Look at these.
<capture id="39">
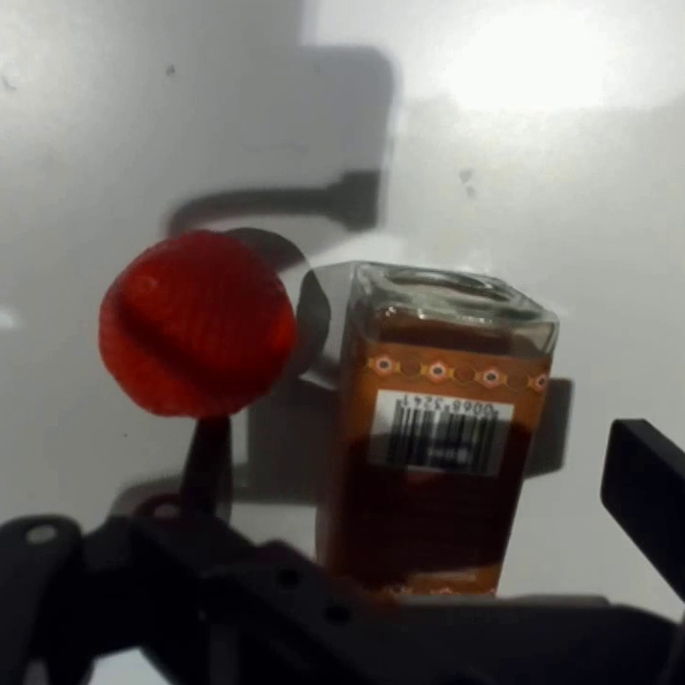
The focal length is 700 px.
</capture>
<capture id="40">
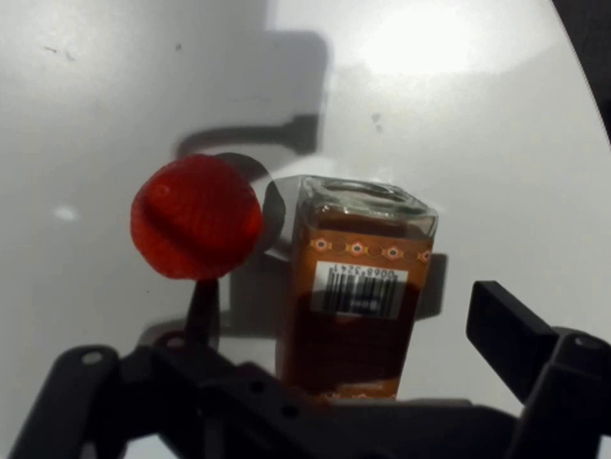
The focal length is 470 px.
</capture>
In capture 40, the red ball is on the left.
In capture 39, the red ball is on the left.
